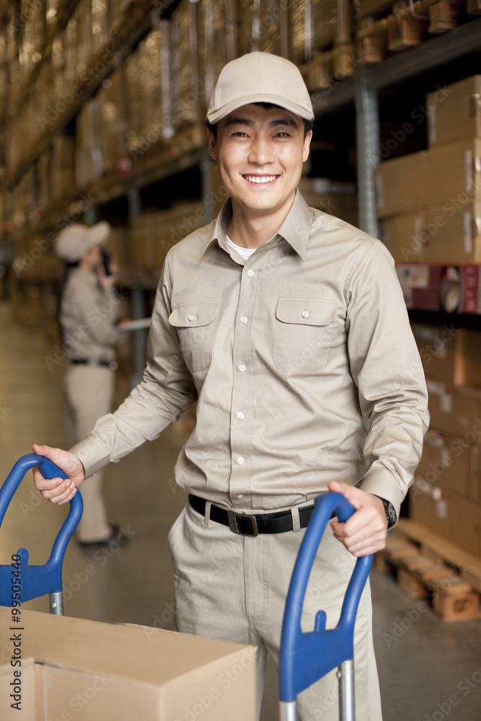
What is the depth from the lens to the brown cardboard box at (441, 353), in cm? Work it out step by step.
Edges: (438, 327), (438, 380)
Physical size across the line of sight ~ 25.9 cm
Apparent size = 380 - 327 = 53 px
Focal length ~ 720 px
Distance from the camera = focal length * physical size / apparent size = 720 * 25.9 / 53 = 351.8 cm
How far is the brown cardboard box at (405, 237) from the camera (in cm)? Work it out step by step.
Edges: (403, 214), (403, 263)
Physical size across the line of sight ~ 23.5 cm
Apparent size = 263 - 214 = 49 px
Distance from the camera = focal length * physical size / apparent size = 720 * 23.5 / 49 = 345.3 cm
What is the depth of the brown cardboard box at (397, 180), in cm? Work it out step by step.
Edges: (425, 151), (378, 217)
Physical size across the line of sight ~ 38.3 cm
Apparent size = sqrt((425 - 378)**2 + (217 - 151)**2) = 81 px
Distance from the camera = focal length * physical size / apparent size = 720 * 38.3 / 81 = 340.4 cm
